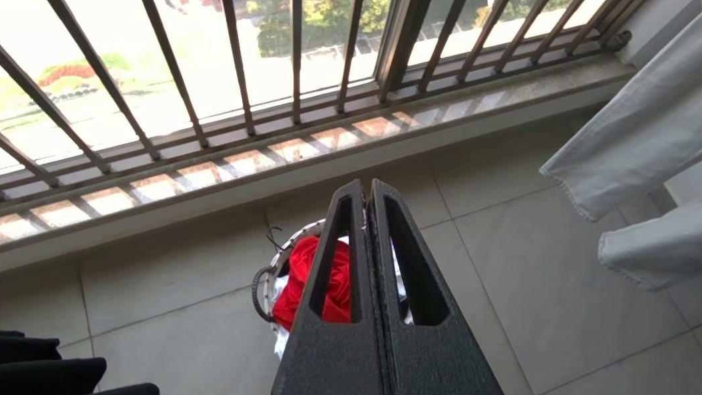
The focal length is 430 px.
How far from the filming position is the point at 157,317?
4.214 ft

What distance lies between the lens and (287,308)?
96.6 centimetres

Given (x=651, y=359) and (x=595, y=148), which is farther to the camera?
(x=651, y=359)

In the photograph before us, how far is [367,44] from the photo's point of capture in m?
1.169

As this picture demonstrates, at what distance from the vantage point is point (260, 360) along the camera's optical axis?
1.310 metres

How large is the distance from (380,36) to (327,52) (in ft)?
0.510

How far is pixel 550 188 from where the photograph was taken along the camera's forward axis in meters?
1.616

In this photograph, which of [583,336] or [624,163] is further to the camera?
[583,336]

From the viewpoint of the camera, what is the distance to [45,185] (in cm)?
106.9

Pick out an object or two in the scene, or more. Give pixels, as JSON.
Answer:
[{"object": "garment", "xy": [336, 283]}, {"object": "laundry basket", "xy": [263, 281]}]

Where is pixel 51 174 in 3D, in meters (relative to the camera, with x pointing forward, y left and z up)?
(1.039, 0.751, 0.057)

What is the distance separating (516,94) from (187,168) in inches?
42.10

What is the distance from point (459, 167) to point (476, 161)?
0.071m

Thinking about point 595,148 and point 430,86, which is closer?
point 595,148

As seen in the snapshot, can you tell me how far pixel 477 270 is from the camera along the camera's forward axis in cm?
146.4

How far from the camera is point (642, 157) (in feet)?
2.907

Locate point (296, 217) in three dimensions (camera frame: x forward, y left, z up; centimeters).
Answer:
(145.1, 18.7, -6.7)

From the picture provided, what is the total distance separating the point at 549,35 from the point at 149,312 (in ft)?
4.925
